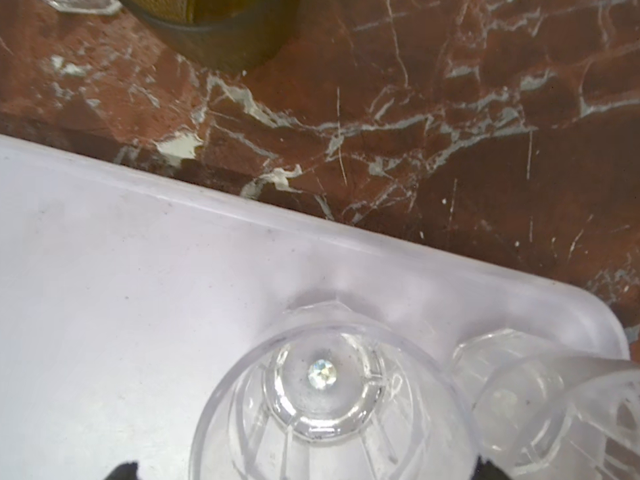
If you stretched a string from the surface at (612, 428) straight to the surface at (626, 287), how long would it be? Straight line: 6.9 cm.
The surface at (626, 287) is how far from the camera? That's 22.5 cm.
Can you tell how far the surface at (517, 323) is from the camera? Estimated at 22.0 cm.
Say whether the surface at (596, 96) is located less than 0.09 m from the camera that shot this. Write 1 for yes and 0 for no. 0
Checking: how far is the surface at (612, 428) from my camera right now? Close to 19.0 cm.
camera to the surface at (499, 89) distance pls 21.9 cm, roughly.
